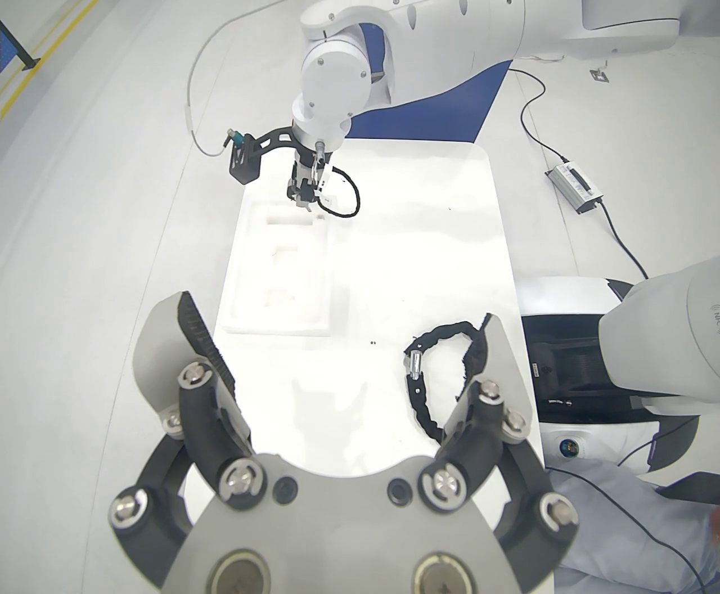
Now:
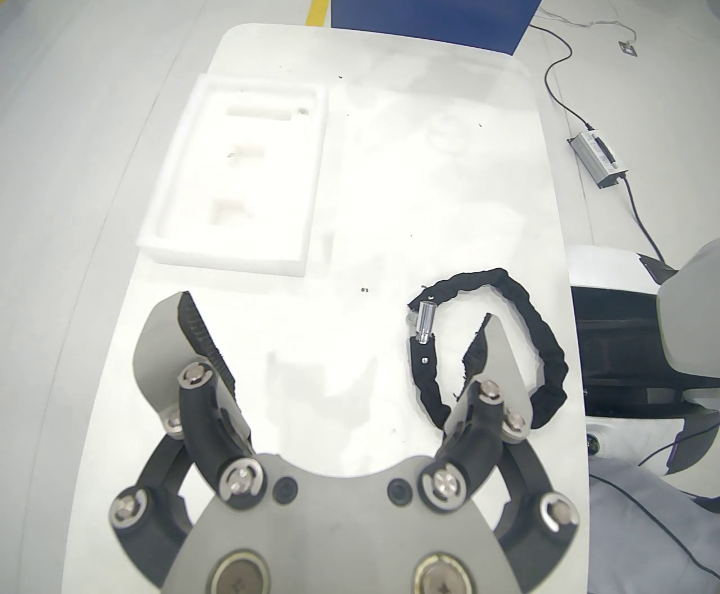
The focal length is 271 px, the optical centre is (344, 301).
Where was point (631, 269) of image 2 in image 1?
[599, 293]
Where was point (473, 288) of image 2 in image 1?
[449, 336]
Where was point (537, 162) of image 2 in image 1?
[494, 233]
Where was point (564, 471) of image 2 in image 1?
hidden
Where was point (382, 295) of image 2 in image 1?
[386, 347]
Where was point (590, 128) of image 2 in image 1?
[565, 160]
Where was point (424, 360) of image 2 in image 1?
[417, 390]
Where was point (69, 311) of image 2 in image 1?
[122, 359]
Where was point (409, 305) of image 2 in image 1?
[405, 351]
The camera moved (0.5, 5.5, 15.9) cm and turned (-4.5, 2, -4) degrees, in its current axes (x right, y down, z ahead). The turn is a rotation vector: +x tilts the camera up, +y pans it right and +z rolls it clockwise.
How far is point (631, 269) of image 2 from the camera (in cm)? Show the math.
Same point in image 1: (599, 293)
Lens distortion: too large to triangulate
Depth ~ 67.8 cm
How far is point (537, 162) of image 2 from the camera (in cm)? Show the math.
Same point in image 1: (494, 233)
Lens distortion: too large to triangulate
Depth ~ 42.6 cm
